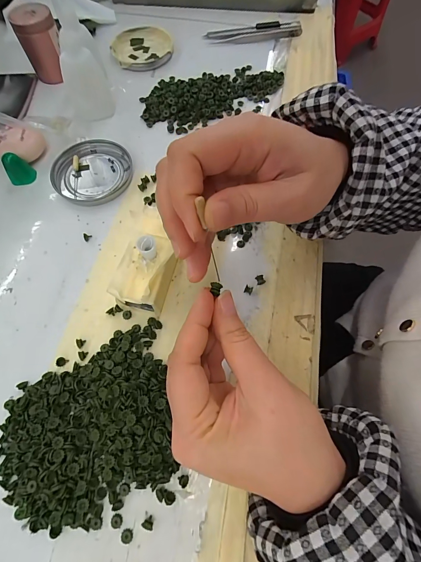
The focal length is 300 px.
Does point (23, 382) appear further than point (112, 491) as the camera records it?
Yes

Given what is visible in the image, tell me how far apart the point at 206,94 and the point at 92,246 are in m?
0.22

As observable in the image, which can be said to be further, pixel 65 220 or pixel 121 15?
pixel 121 15

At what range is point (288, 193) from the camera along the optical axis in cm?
15.5

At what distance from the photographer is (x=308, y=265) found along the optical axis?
25.9cm

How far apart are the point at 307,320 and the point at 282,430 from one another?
0.369ft

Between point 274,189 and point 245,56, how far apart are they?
0.37 metres

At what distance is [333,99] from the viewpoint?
187mm

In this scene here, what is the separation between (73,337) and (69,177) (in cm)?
16.7

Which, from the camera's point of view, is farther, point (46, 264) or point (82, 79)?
point (82, 79)

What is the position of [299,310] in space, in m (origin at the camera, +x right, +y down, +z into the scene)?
(0.073, 0.023, 0.246)

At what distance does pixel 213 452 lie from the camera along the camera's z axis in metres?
0.14

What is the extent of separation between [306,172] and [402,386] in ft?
0.52

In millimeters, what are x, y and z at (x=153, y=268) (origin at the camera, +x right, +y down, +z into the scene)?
(-43, -10, 224)

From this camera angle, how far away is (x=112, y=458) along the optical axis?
0.648 feet

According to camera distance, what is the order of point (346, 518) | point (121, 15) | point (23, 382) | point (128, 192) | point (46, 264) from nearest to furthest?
point (346, 518)
point (23, 382)
point (46, 264)
point (128, 192)
point (121, 15)

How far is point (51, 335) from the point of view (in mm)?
236

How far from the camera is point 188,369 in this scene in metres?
0.15

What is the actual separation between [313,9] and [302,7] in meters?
0.02

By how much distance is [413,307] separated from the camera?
219 mm

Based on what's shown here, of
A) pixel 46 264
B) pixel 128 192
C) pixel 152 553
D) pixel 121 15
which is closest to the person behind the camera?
pixel 152 553

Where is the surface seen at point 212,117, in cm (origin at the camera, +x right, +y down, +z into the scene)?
(0.2, -18.7, 32.7)

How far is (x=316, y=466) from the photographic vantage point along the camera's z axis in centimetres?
14.7
